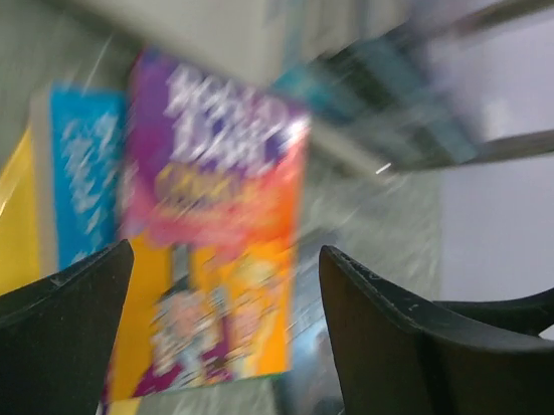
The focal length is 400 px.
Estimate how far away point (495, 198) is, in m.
0.77
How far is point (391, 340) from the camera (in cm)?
7.8
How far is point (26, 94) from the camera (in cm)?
25.0
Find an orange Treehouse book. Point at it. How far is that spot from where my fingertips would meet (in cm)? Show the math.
Where the fingertips would meet: pixel (223, 252), depth ~ 14.9 cm
Orange Treehouse book: pixel (212, 180), depth ~ 25.1 cm
Ahead = object depth - fingertip depth = 25.1 - 14.9 = 10.2 cm
Right of the fingertips ~ -1.1 cm
Down from the fingertips ~ -3.4 cm
Distance = sqrt(ahead**2 + right**2 + down**2) = sqrt(10.2**2 + (-1.1)**2 + (-3.4)**2) = 10.8 cm
